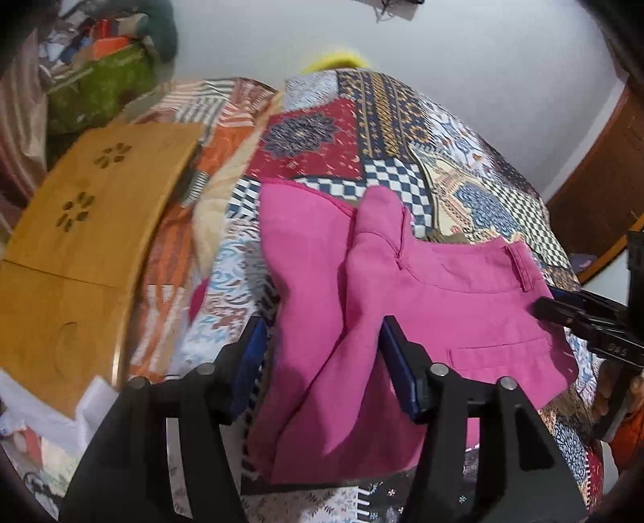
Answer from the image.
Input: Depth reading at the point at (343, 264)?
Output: 5.1 inches
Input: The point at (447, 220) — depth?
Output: 11.2 inches
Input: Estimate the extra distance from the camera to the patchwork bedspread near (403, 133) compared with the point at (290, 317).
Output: 10.3 inches
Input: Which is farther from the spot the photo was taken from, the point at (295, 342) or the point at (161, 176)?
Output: The point at (161, 176)
